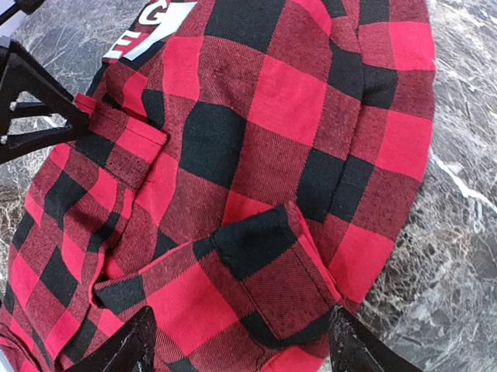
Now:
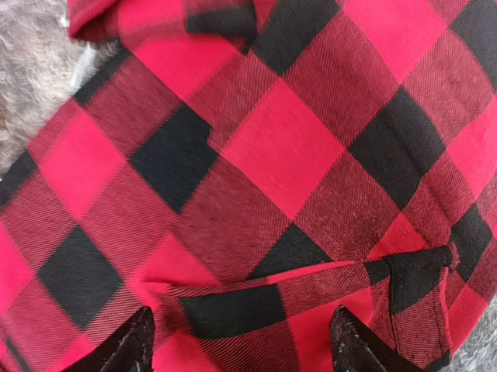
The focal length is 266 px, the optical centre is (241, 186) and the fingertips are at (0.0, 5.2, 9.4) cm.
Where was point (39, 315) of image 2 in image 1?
[42, 301]
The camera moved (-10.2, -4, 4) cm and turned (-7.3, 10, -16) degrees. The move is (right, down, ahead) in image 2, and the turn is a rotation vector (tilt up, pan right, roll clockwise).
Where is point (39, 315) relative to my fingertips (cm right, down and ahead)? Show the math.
In image 1: (42, 301)
Lens distortion: too large to triangulate
Depth by eye ~ 9.3 cm
Right of the camera ~ -9.8 cm
Down from the camera ~ 6.2 cm
From the fingertips = (right, down, depth) - fingertips = (-9.8, 6.2, 9.3) - (0.0, 5.2, 9.4) = (-9.8, 1.0, -0.1) cm
Between the fingers? no
